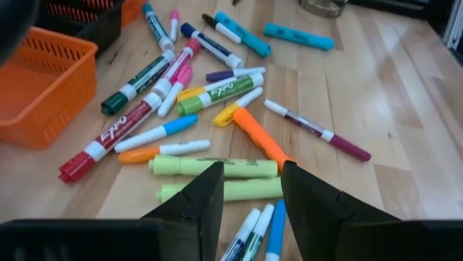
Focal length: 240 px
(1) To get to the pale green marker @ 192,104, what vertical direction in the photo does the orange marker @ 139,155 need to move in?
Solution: up
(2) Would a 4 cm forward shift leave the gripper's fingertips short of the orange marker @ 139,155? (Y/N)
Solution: Y
